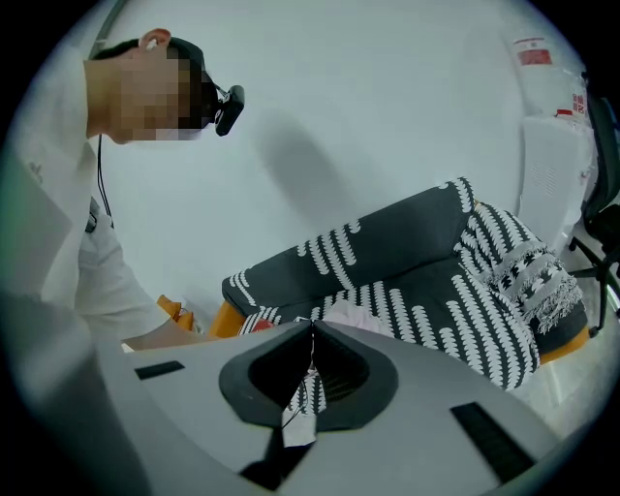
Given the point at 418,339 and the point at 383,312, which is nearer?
the point at 418,339

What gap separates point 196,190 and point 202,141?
23.5 centimetres

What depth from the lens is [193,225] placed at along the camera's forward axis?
70.5 cm

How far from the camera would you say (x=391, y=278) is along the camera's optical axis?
619mm

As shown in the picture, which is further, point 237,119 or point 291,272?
point 291,272

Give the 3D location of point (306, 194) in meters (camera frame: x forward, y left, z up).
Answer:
(0.555, 0.020, 0.212)

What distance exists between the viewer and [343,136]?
0.413 metres

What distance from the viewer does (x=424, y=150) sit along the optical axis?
387mm

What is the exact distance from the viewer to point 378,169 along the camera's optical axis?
462 mm

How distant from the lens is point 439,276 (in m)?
0.475

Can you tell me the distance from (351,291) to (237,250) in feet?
2.156

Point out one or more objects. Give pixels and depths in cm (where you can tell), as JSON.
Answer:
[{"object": "cloth", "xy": [358, 315]}, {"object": "seat", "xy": [437, 290], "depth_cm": 44.8}]

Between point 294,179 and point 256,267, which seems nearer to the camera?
point 294,179

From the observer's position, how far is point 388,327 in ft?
1.540

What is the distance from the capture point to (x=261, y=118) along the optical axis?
1.285ft

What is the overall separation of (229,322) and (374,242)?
1146 millimetres

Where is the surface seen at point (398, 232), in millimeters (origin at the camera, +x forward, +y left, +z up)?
(528, -343, 60)

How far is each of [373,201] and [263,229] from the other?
0.504 metres
